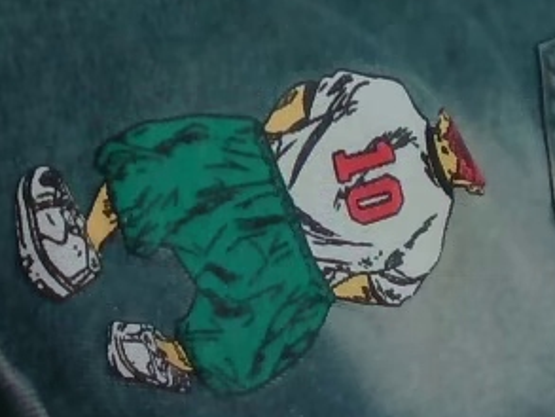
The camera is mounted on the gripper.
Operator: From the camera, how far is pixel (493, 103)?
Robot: 0.346 metres
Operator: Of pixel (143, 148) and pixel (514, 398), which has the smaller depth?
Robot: pixel (143, 148)
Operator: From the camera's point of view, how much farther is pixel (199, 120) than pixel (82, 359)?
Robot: 0.043 metres
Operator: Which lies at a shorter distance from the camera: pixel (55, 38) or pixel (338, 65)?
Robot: pixel (55, 38)
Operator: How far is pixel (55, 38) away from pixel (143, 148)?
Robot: 0.029 metres
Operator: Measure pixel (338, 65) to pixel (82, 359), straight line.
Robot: 0.114 metres
